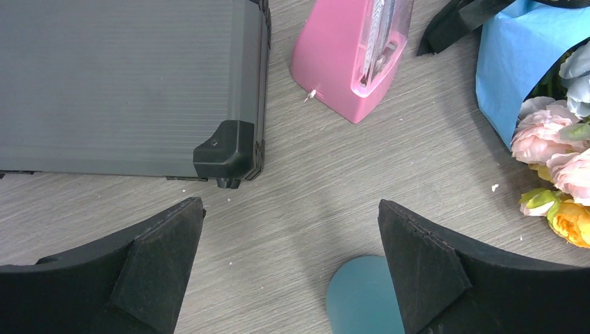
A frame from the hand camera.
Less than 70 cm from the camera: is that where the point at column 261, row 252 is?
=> Yes
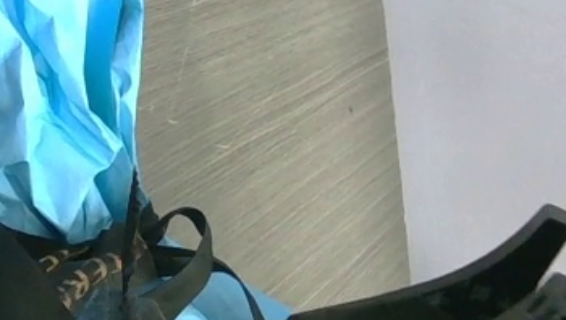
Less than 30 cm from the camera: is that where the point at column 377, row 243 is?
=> No
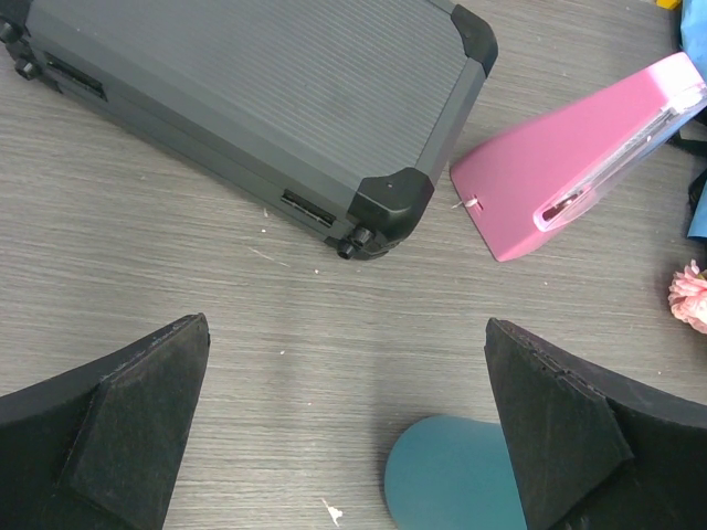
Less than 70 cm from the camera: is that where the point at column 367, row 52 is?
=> Yes
